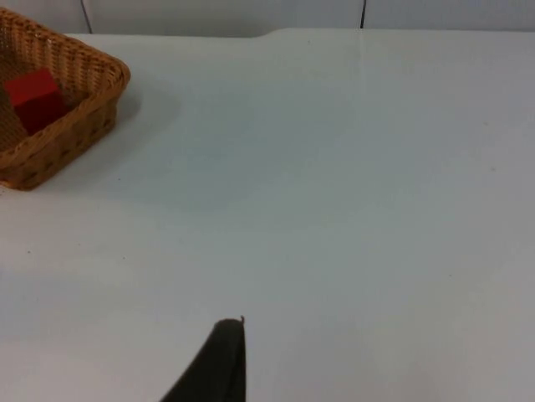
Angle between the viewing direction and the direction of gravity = 42 deg
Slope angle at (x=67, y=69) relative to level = 72 deg
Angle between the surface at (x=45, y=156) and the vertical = 19 deg
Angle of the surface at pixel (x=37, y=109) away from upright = 1 deg
